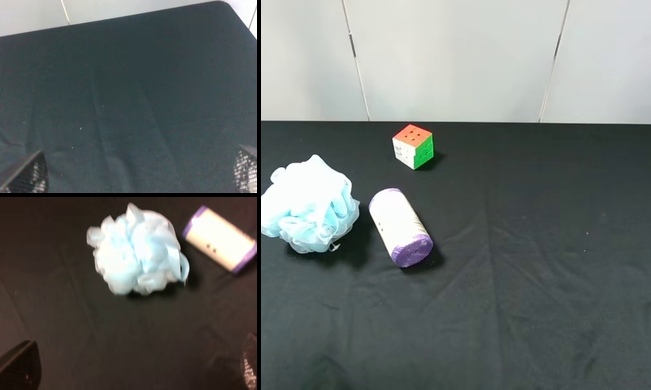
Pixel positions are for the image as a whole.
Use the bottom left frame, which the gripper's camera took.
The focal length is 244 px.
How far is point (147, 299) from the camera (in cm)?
44.1
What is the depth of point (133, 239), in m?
0.367
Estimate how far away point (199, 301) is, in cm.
43.6
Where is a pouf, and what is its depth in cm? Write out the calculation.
Location: (137, 256)
Endpoints: (96, 269), (176, 235)
Size in the image = √((176 − 96)² + (269 − 235)²) = 87 px
True size ≈ 13.8 cm
Depth = focal length × true size ÷ size in the image = 244 × 13.8 ÷ 87 = 38.7 cm
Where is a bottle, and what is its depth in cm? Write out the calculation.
Location: (220, 238)
Endpoints: (190, 219), (249, 260)
Size in the image = √((249 − 190)² + (260 − 219)²) = 72 px
True size ≈ 11.5 cm
Depth = focal length × true size ÷ size in the image = 244 × 11.5 ÷ 72 = 39.0 cm
